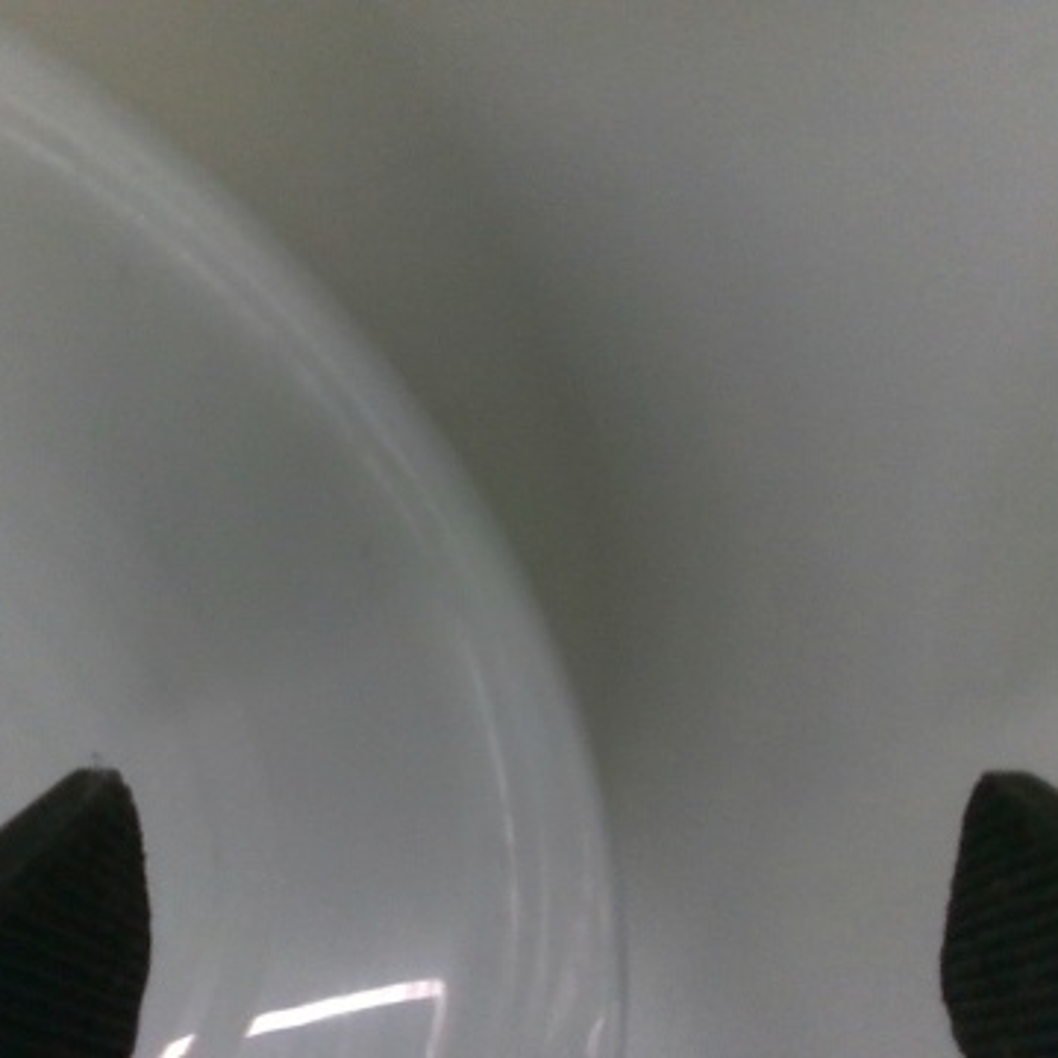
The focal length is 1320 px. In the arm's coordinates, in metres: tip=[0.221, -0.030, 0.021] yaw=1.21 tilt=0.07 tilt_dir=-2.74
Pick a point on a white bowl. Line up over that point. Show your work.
White bowl: at (7, 512)
Where the gripper would land: (536, 808)
Gap right in the image ≈ -0.051 m
Gap up in the image ≈ 0.030 m
Image right, in the arm's axes = (cos(yaw), sin(yaw)) = (cos(1.21), sin(1.21)) = (0.353, 0.936)
Image up, in the arm's axes = (-sin(yaw), cos(yaw)) = (-0.936, 0.353)
Move = gap right × image right + gap up × image up = -0.051 × (0.353, 0.936) + 0.030 × (-0.936, 0.353) = (-0.046, -0.037) m
Goal = tip + move = (0.221, -0.030) + (-0.046, -0.037) = (0.175, -0.067) m
Length of the move = √((-0.046)² + (-0.037)²) = 0.059 m
Lined up to begin with (within 0.02 m)? 0.059 ≥ 0.02, so no
